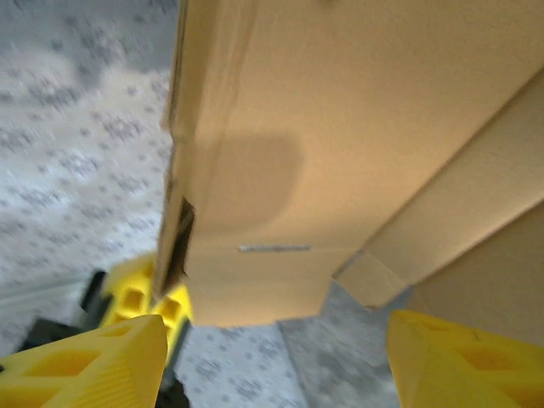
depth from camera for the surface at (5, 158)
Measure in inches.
That's 16.5 inches.
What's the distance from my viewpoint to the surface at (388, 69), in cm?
That's 14.2 centimetres.
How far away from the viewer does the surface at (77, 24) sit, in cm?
Estimated at 33.2 centimetres.
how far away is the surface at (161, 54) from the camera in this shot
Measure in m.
Around 0.385 metres.
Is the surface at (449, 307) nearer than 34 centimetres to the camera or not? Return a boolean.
true
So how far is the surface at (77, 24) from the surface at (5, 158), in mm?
That's roughly 210 millimetres.
